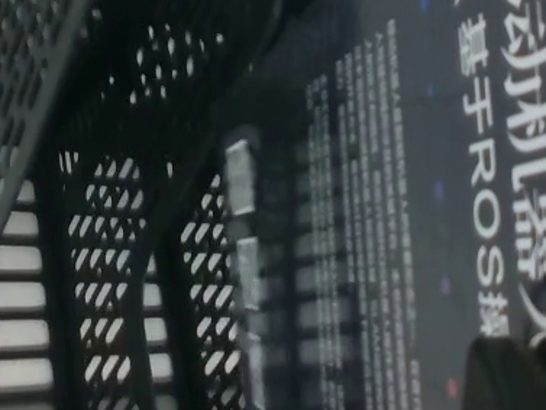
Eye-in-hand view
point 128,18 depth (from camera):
0.51 meters
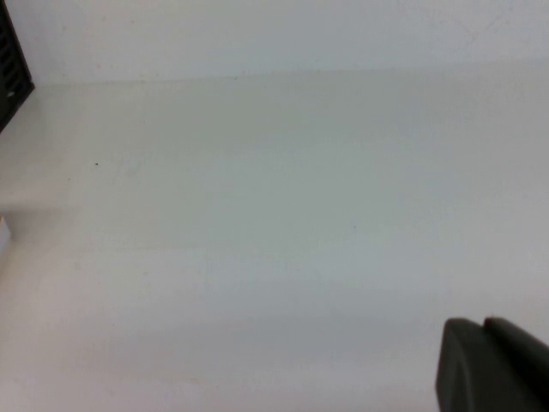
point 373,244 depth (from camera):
0.36 meters
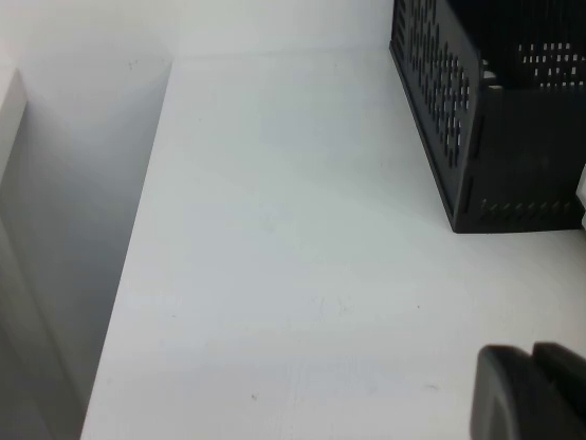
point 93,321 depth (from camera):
0.83 meters
